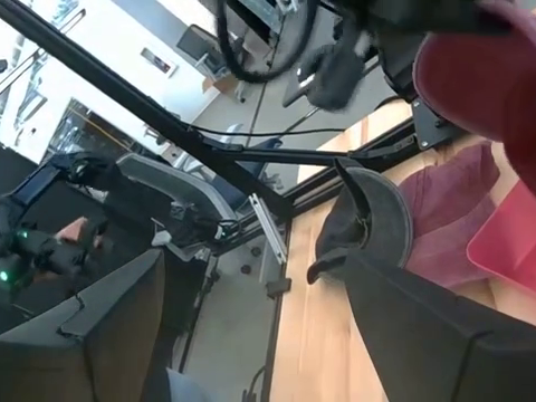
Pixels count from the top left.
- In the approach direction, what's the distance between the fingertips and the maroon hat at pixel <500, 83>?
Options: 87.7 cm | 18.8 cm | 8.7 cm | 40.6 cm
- 18.8 cm
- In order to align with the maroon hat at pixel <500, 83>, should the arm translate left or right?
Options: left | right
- right
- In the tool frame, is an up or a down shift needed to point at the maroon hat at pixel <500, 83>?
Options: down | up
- up
